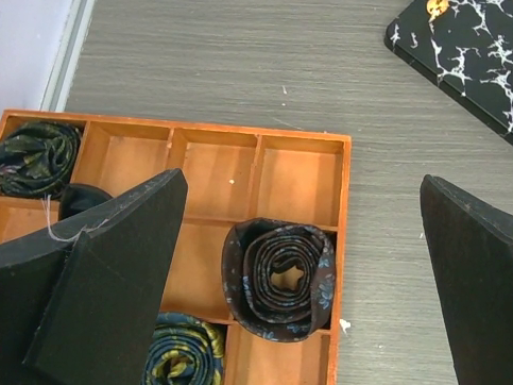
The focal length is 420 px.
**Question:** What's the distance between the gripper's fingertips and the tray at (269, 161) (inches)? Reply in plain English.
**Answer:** The tray at (269, 161) is located 11.2in from the end effector's fingertips.

